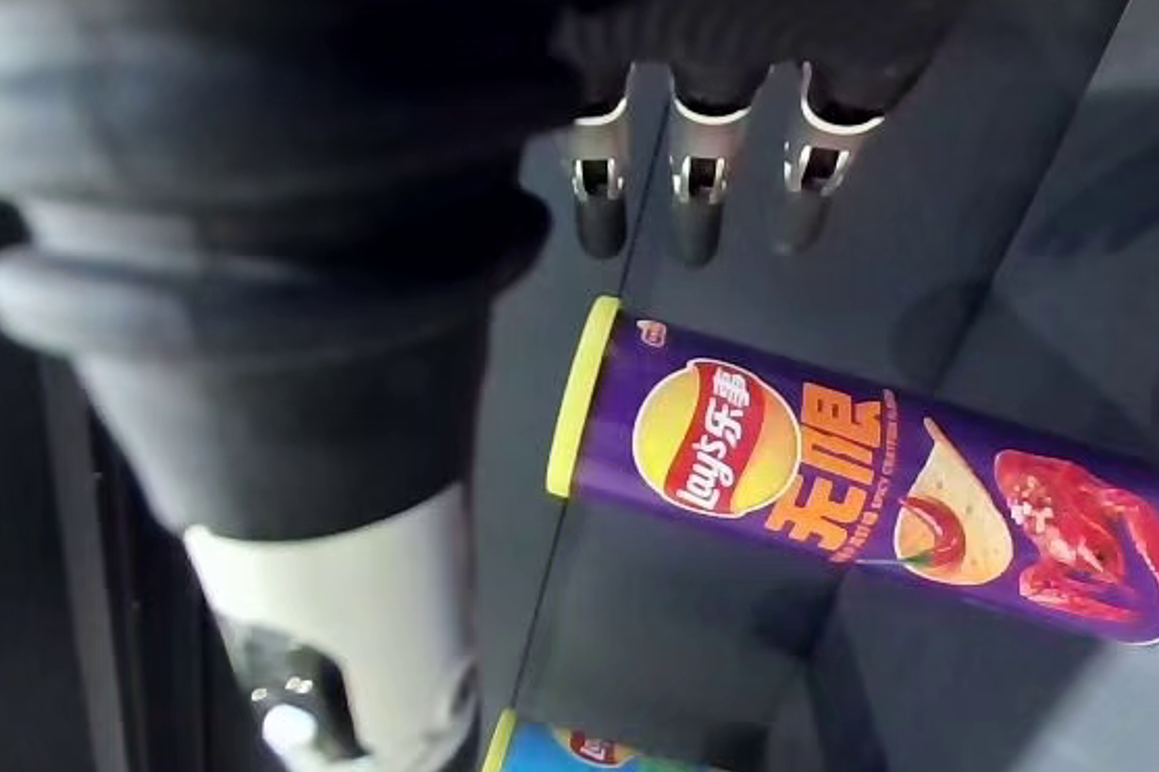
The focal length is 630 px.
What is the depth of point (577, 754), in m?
0.269
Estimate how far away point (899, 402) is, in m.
0.180
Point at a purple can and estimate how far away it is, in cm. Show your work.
Pixel: (889, 502)
Edges: (879, 567), (924, 400)
Apparent size = √((924 - 879)² + (567 - 400)²) = 173 px
Physical size ≈ 4.9 cm
Depth = focal length · physical size / apparent size = 630 · 4.9 / 173 = 17.8 cm
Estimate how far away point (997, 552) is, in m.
0.172
